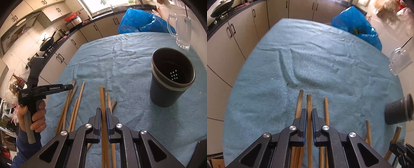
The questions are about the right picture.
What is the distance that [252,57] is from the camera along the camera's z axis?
0.597ft

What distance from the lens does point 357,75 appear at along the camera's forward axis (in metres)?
0.217

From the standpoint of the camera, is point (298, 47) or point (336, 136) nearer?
point (336, 136)

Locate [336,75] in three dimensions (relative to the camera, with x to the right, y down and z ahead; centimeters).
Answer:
(6.3, -2.1, 20.1)

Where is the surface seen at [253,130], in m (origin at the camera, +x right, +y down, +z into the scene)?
(-0.107, 0.084, 0.115)

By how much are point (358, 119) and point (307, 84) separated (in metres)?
0.141

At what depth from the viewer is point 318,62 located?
0.208 m

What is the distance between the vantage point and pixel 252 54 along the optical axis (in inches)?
7.28

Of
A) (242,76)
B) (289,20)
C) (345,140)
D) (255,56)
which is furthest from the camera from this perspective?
(289,20)

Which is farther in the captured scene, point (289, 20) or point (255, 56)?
point (289, 20)

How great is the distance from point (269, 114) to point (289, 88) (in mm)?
64

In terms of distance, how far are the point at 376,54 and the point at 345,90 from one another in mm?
313

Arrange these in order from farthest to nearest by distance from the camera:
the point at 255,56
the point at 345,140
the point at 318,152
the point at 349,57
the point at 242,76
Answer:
1. the point at 349,57
2. the point at 255,56
3. the point at 242,76
4. the point at 318,152
5. the point at 345,140

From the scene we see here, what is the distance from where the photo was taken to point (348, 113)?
6.48 inches

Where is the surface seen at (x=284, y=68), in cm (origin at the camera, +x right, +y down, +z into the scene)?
(-5.7, -3.5, 18.3)

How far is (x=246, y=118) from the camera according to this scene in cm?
12.0

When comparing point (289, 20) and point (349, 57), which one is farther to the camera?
point (289, 20)

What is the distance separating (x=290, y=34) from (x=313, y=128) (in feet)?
0.915

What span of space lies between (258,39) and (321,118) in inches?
54.79

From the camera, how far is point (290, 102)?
0.153m

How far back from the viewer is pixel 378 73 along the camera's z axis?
250 mm

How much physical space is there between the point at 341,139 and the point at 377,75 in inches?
11.42

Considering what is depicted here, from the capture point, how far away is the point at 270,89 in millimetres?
157
